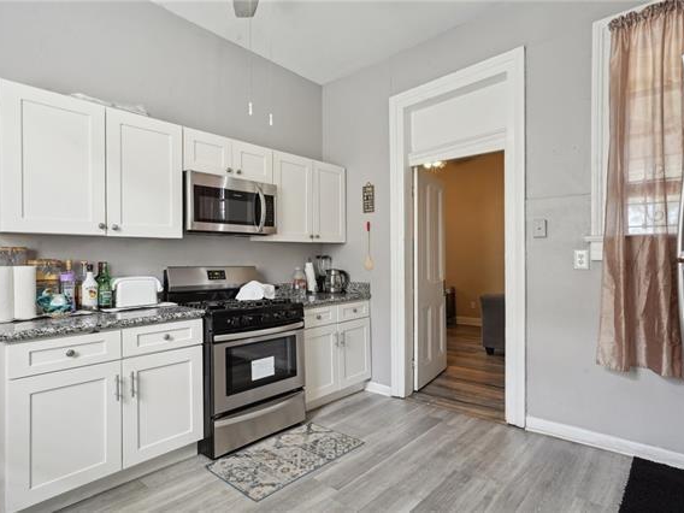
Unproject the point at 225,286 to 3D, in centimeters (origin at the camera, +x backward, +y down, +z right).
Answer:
(-299, 23, -92)

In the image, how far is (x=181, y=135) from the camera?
253cm

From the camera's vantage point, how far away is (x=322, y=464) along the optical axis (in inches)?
86.9

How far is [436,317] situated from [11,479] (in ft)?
10.6

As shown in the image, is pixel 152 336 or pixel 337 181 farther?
pixel 337 181

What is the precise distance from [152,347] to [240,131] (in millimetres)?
1972

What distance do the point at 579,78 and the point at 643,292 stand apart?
136 centimetres

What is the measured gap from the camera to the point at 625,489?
6.32ft

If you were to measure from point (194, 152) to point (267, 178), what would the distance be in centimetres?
63

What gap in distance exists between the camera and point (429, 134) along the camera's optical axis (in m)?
3.32

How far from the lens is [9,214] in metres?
1.89

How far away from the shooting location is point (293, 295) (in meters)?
3.32

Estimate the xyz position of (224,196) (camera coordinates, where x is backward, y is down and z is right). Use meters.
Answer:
(-2.71, -0.42, -0.84)

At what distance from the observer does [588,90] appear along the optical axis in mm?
2377

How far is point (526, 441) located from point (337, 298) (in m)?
1.68

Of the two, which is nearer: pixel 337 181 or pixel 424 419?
pixel 424 419

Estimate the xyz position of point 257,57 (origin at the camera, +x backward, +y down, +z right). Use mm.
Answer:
(-3384, -1775, -757)

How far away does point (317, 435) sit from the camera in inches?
101

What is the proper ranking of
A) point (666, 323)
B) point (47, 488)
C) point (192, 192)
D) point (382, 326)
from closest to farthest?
1. point (47, 488)
2. point (666, 323)
3. point (192, 192)
4. point (382, 326)

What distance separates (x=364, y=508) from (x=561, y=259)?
191 cm

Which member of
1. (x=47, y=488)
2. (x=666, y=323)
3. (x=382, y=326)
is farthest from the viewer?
(x=382, y=326)

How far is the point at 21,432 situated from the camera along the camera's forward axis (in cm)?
164

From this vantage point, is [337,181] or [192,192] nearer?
[192,192]
